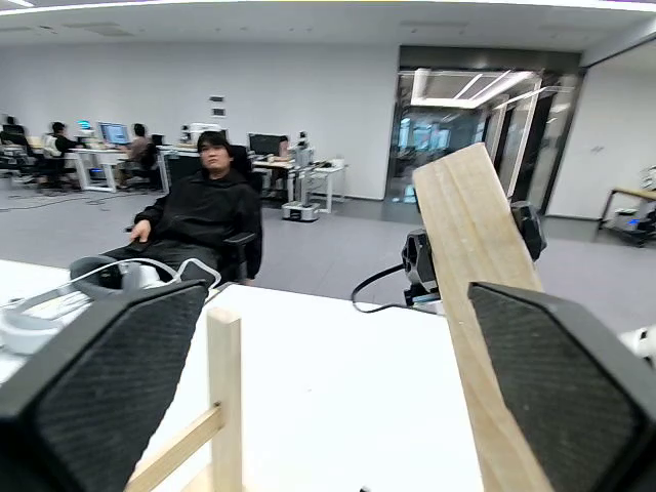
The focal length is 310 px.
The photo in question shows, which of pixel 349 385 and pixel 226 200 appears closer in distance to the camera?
pixel 349 385

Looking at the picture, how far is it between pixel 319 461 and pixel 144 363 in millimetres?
418

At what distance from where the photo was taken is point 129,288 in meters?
0.73

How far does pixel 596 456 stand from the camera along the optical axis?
0.165 ft

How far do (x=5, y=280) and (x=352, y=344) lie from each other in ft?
3.13

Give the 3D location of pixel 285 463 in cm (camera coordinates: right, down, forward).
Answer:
(-6.6, 25.9, 41.5)

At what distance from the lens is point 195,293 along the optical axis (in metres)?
0.09

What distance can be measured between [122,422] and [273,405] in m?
0.47

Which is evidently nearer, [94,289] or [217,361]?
[217,361]

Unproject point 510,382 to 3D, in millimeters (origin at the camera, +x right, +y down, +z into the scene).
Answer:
(42, 27, 75)

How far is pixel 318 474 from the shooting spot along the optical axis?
404mm

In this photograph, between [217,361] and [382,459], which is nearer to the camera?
[217,361]

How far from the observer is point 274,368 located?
0.58 meters

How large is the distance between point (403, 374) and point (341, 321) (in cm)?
20.2

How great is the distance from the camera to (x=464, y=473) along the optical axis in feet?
1.36

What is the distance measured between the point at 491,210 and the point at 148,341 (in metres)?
0.20

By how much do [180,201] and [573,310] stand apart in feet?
6.11

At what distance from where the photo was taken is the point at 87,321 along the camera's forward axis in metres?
0.07

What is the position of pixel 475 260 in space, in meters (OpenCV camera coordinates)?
(0.090, -0.005, 0.199)

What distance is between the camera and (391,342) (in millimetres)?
664

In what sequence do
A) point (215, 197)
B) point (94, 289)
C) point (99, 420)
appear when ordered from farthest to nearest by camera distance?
1. point (215, 197)
2. point (94, 289)
3. point (99, 420)

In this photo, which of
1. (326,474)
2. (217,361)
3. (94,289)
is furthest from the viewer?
(94,289)

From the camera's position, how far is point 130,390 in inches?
2.86
